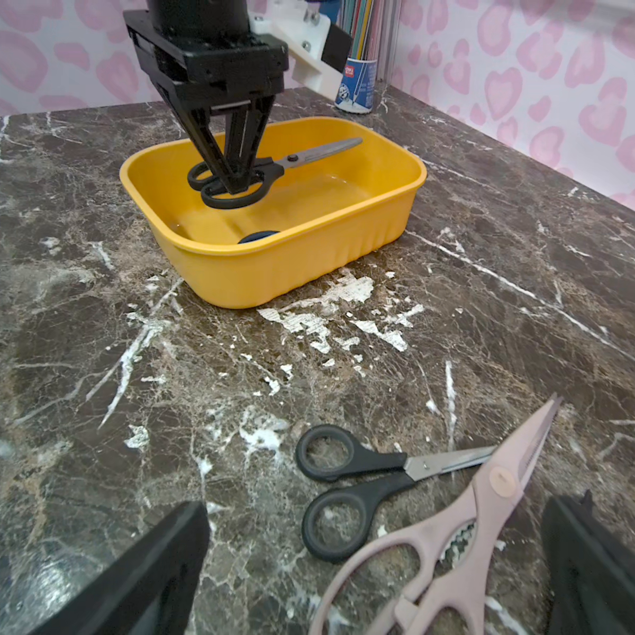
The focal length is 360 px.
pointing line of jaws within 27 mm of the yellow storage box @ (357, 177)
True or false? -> False
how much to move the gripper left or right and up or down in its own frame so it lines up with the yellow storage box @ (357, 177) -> Left: 18 mm and up: 39 mm
